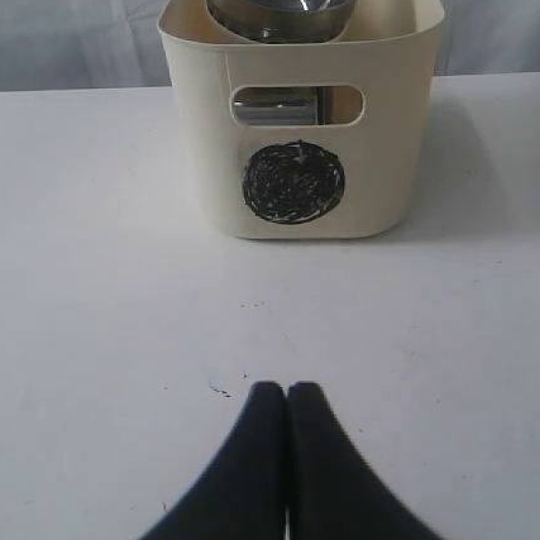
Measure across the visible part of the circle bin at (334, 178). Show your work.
Actual size: about 15.8 cm
Opposite edges: (178, 112), (426, 112)
Size in the image = 426 - 178 = 248 px
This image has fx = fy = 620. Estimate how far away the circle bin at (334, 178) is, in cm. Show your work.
Distance = focal length * actual size / size in the image = 620 * 15.8 / 248 = 39.5 cm
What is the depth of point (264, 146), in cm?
39.0
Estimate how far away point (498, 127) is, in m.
0.583
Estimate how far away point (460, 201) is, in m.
0.480
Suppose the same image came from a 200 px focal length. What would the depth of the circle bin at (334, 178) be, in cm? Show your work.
Distance = focal length * actual size / size in the image = 200 * 15.8 / 248 = 12.7 cm
